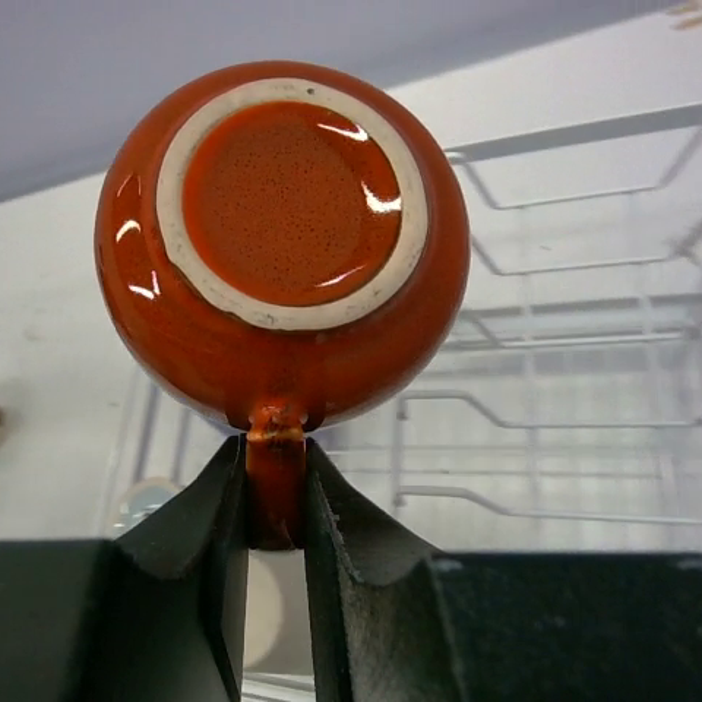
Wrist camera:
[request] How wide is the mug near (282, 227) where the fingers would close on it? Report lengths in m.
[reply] Best guess: 0.075 m.
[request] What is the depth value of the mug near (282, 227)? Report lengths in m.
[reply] Around 0.107 m.
